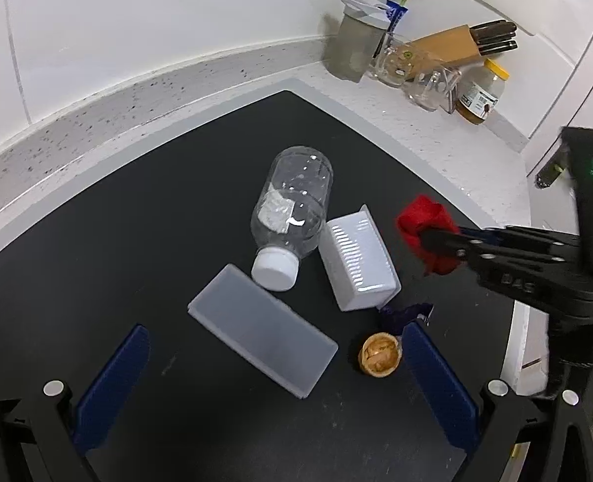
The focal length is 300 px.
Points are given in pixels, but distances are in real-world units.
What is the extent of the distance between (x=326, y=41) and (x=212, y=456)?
2.152 ft

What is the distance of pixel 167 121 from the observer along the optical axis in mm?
319

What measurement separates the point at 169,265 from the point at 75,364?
0.110m

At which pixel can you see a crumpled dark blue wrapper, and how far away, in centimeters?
(397, 316), 22.4 centimeters

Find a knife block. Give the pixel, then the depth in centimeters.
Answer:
(451,48), 50.0 centimeters

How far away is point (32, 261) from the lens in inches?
7.17

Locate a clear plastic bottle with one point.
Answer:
[293,215]

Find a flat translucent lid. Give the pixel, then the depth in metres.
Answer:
(264, 339), 0.207 metres

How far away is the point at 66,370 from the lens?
15.2 cm

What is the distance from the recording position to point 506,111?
620 millimetres

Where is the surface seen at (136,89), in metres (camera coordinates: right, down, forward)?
(-0.170, -0.164, 0.264)

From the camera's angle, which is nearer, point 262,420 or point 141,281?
point 262,420

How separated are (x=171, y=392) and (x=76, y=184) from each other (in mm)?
215

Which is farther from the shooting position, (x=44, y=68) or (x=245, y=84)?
(x=245, y=84)

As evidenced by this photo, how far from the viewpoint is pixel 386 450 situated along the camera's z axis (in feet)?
0.608

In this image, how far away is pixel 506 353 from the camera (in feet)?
0.883

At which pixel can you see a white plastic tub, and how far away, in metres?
(357, 259), 0.225 metres

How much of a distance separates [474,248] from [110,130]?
358 mm

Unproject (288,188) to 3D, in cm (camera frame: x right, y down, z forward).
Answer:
(-0.6, -4.0, 23.0)

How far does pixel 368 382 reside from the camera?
0.216m

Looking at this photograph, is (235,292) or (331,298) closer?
(235,292)

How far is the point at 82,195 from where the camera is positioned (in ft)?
0.760
